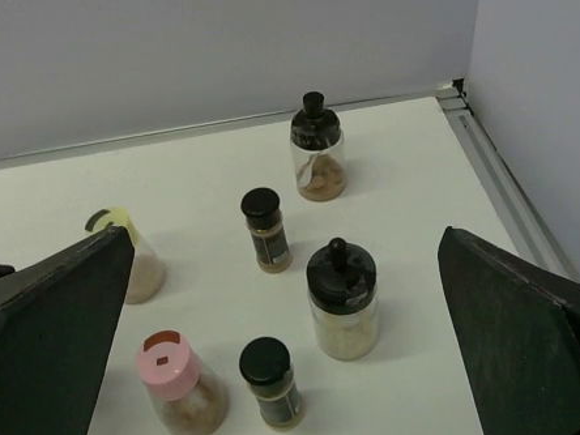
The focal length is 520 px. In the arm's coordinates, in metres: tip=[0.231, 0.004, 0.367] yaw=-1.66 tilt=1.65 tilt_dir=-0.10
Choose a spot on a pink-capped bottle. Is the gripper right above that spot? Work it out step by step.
Pink-capped bottle: at (188, 396)
Spot straight below the gripper: below the image
Gap right in the image ≈ -0.120 m
Gap up in the image ≈ 0.077 m
Image right, in the arm's axes = (cos(yaw), sin(yaw)) = (cos(-1.66), sin(-1.66)) = (-0.089, -0.996)
Image up, in the arm's axes = (-sin(yaw), cos(yaw)) = (0.996, -0.089)
Move = gap right × image right + gap up × image up = -0.120 × (-0.089, -0.996) + 0.077 × (0.996, -0.089) = (0.087, 0.113) m
New position = tip + move = (0.231, 0.004) + (0.087, 0.113) = (0.318, 0.117) m
Length of the move = √(0.087² + 0.113²) = 0.143 m
Lined up (within 0.02 m)? 0.143 ≥ 0.02, so no
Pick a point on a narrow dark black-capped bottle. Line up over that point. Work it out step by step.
Narrow dark black-capped bottle: at (261, 203)
Spot straight below the gripper: below the image
Gap right in the image ≈ -0.060 m
Gap up in the image ≈ 0.258 m
Image right, in the arm's axes = (cos(yaw), sin(yaw)) = (cos(-1.66), sin(-1.66)) = (-0.089, -0.996)
Image up, in the arm's axes = (-sin(yaw), cos(yaw)) = (0.996, -0.089)
Move = gap right × image right + gap up × image up = -0.060 × (-0.089, -0.996) + 0.258 × (0.996, -0.089) = (0.262, 0.037) m
New position = tip + move = (0.231, 0.004) + (0.262, 0.037) = (0.493, 0.041) m
Length of the move = √(0.262² + 0.037²) = 0.265 m
Lined up to begin with (within 0.02 m)? 0.265 ≥ 0.02, so no
